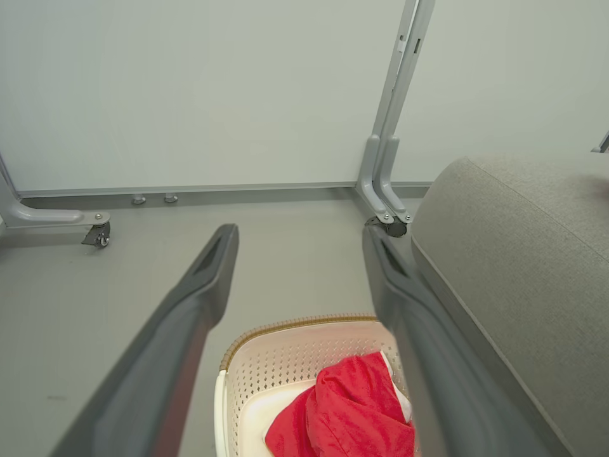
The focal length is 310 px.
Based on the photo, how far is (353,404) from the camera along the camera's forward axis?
0.461 meters

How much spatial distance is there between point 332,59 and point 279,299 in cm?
58.9

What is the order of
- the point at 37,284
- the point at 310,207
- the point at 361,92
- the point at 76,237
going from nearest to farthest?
the point at 37,284, the point at 76,237, the point at 361,92, the point at 310,207

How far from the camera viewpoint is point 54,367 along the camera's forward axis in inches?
19.65

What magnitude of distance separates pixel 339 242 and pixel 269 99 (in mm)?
419

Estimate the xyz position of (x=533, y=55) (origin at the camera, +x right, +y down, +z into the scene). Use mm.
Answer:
(670, -506, 891)

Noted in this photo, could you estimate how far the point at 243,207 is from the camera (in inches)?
36.78

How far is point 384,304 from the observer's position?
0.086 meters

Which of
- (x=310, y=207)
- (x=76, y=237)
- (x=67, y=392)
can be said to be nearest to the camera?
(x=67, y=392)

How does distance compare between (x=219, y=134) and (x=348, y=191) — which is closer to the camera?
(x=219, y=134)

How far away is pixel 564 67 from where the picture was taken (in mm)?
948

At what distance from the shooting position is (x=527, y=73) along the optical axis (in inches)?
36.38

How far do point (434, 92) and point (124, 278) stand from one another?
3.077 ft

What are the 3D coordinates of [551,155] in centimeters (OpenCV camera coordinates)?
(48.3, -14.4, 60.8)

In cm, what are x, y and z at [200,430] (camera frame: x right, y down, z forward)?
(-15.9, 30.7, 46.6)

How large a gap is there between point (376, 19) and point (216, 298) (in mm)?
846

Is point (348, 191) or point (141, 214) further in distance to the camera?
point (348, 191)

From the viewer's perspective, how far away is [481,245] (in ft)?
1.786

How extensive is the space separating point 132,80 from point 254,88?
27.3 centimetres

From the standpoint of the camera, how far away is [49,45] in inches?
22.14

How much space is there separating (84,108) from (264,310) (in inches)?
23.65

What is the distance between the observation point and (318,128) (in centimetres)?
85.1

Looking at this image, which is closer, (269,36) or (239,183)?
(269,36)
